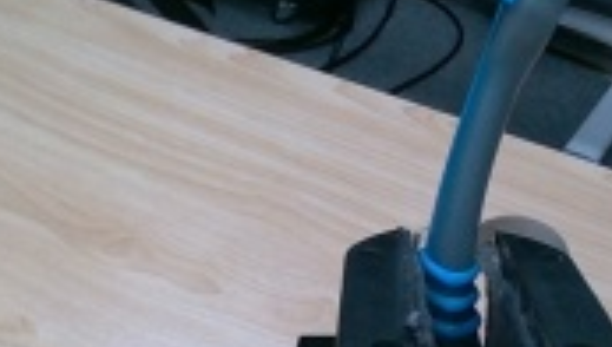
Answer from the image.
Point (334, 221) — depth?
Maybe 15.3 inches.
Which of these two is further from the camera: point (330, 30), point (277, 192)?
Point (330, 30).
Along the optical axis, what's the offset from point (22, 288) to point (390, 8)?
The gap is 58.7 inches.
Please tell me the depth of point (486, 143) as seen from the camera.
The camera is 3.6 inches from point (486, 143).
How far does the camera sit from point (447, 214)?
Close to 3.7 inches.
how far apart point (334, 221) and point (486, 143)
11.8 inches
